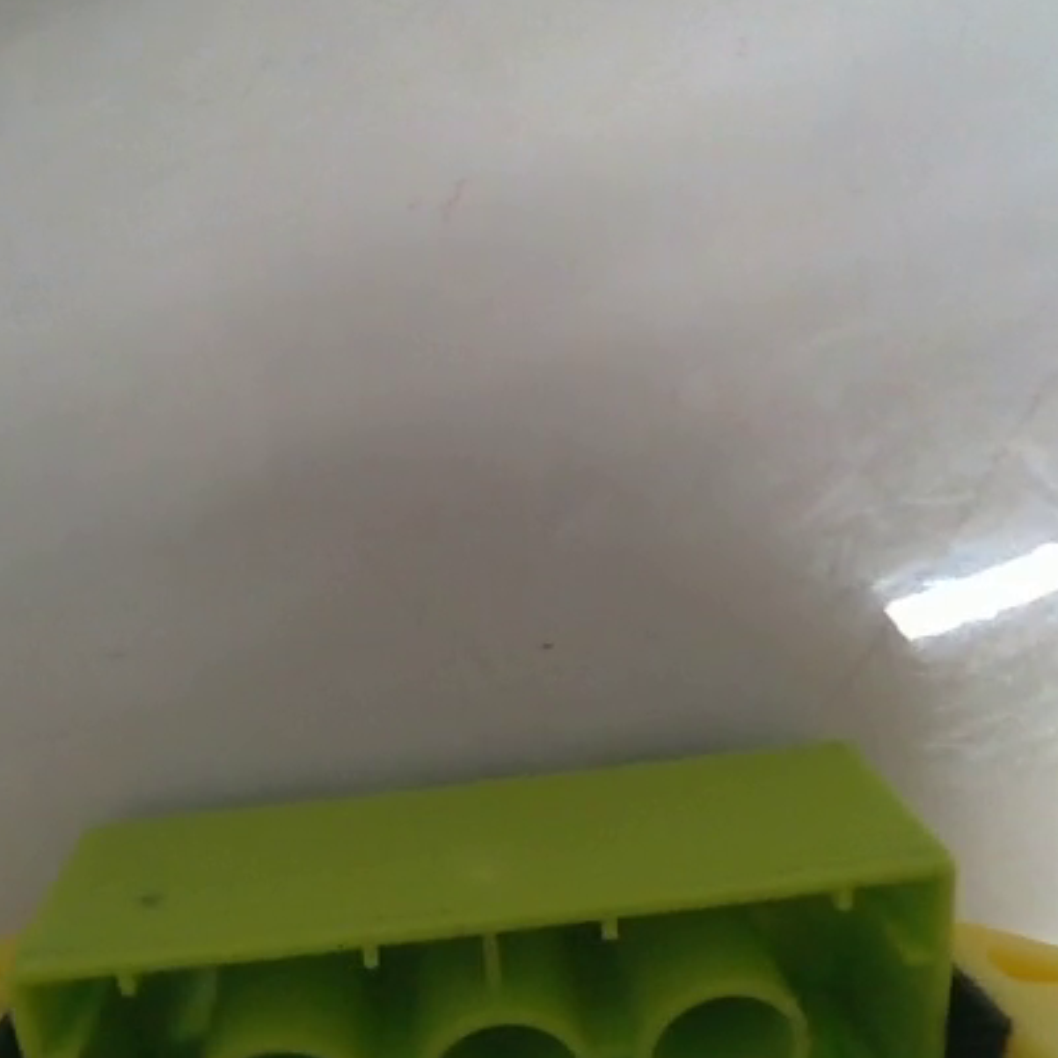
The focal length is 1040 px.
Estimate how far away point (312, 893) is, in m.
0.07
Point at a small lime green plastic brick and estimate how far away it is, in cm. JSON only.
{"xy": [629, 993], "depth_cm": 7.7}
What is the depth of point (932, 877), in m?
0.07
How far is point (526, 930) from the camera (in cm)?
7.7
